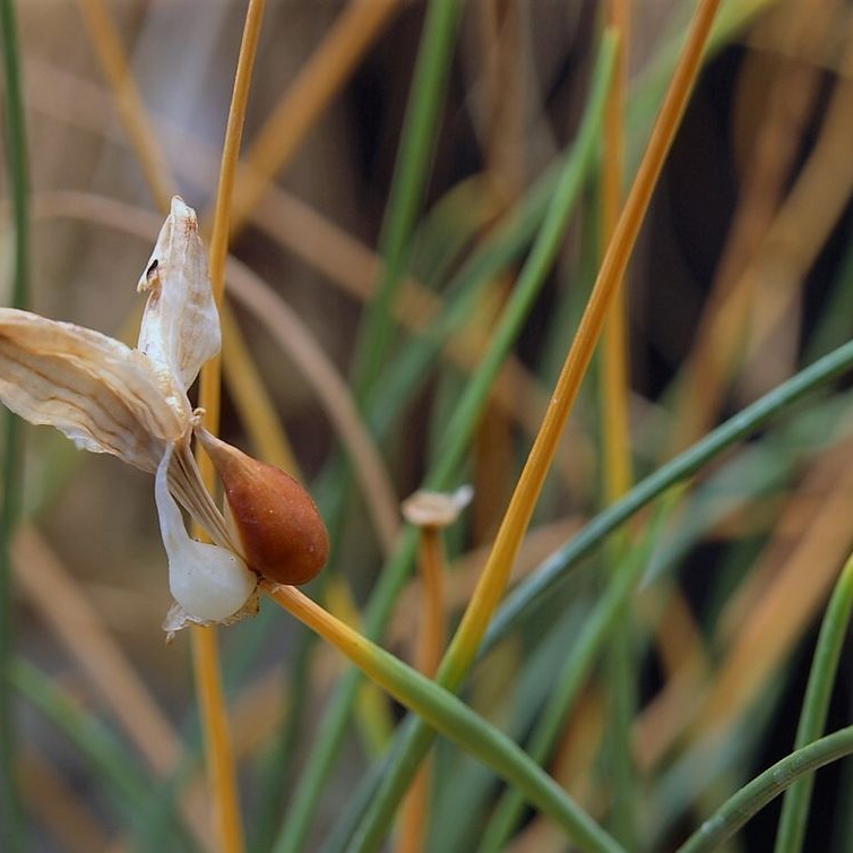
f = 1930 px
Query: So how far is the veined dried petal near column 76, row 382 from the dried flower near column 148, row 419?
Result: Around 3 mm.
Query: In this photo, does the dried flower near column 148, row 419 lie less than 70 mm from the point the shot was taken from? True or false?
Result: False.
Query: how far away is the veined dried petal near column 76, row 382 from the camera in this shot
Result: Around 82 mm.
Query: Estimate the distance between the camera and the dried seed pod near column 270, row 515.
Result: Around 84 mm.
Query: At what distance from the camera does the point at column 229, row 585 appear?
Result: Around 84 mm.
